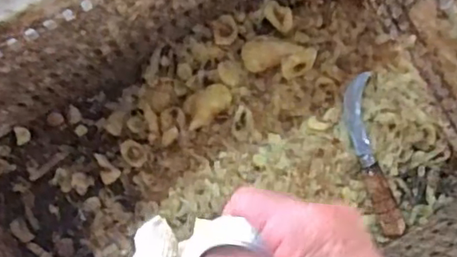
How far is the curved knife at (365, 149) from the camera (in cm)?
66.0
